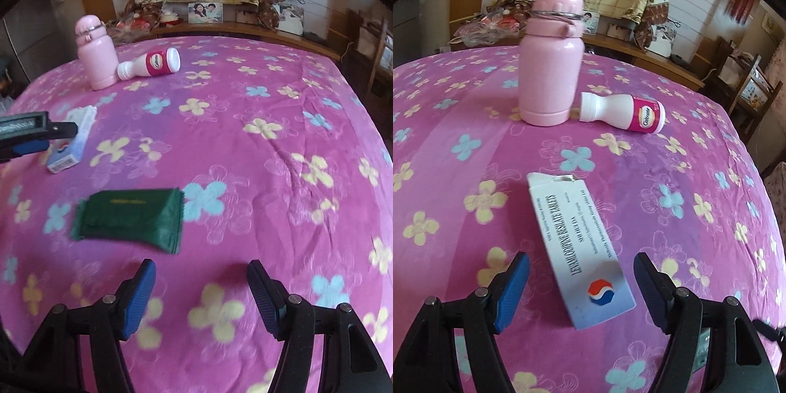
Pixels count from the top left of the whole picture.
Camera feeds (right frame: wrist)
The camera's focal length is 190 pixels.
Query: How far is the pink flask at pixel x=550, y=75 from where the picture was taken (meters)?
Result: 0.151
Query: What is the distance between the camera and the spot at x=450, y=316 (meters)?
Result: 0.052
Query: hey which is further back, the spot at x=713, y=215 or the spot at x=531, y=290
Result: spot at x=713, y=215
Query: So how far away from us is the spot at x=518, y=272 in this picture (meters)?
Result: 0.091
Query: From the spot at x=713, y=215, how far is the pink flask at pixel x=550, y=75 (meters)?
Result: 0.245
Query: Given the spot at x=529, y=136 and the spot at x=690, y=176, return the one farther from the camera.
Result: spot at x=690, y=176
Query: In this picture, how far from the camera is the spot at x=685, y=292 (meters)?
Result: 0.071
